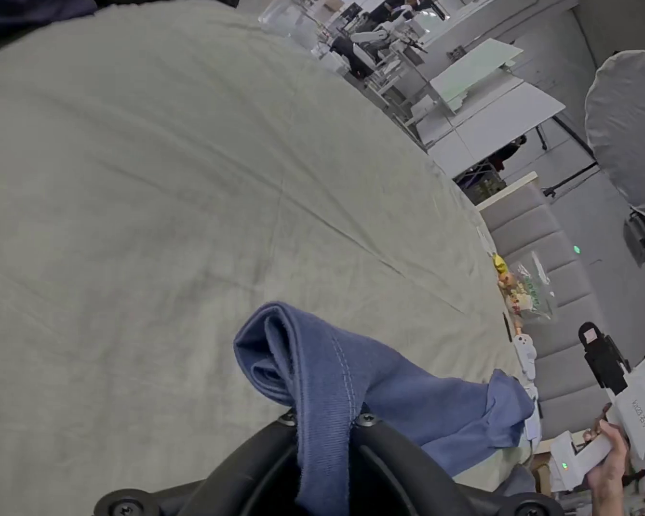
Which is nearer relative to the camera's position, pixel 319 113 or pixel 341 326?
pixel 341 326

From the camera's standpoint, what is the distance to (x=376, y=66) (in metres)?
3.254

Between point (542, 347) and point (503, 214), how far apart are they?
0.666 m

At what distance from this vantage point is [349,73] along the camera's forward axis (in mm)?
3149

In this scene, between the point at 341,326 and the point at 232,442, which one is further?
the point at 341,326

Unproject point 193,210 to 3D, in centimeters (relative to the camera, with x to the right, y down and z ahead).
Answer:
(-10.8, -4.1, 21.3)

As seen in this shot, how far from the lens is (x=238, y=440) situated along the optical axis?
0.150 metres

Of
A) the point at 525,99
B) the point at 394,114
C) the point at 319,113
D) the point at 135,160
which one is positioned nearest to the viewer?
the point at 135,160

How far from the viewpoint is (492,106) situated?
268.9cm

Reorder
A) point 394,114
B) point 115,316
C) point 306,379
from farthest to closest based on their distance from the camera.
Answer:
point 394,114 → point 115,316 → point 306,379

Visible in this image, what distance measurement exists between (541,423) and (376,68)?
165.47 inches

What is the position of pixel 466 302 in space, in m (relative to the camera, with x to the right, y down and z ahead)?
(0.322, 0.096, 0.553)

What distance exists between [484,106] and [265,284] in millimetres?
3911

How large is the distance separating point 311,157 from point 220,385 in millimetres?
320

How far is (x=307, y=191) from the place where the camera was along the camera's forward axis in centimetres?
33.2

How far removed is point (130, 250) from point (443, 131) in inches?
157.55

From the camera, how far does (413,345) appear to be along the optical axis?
33.5cm

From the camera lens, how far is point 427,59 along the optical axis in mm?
4011

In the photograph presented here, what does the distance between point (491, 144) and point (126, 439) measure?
326.8 cm

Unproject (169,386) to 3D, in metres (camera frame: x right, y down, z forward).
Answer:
(-0.096, 0.078, 0.141)

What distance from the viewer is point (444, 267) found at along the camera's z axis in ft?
1.781

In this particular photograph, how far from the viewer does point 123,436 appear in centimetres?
10.7

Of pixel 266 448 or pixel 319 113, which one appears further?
pixel 319 113
